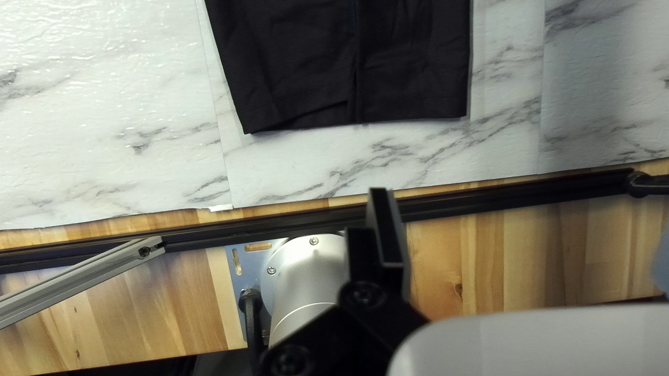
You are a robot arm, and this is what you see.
1. Need to know the nearer one: point (272, 66) or point (233, 345).
point (272, 66)
2. How far does the camera sit from the silver strut at (26, 302), in cm?
40.3 centimeters
3. Seen from the camera, which is farther off, point (371, 105) or point (13, 358)?
point (13, 358)
4. Is point (54, 63) less than 80 centimeters away from where the picture was taken? (Y/N)
Y
5. How far do you reckon point (54, 63) is from the silver strut at (26, 302), in cm?
21.0 centimeters
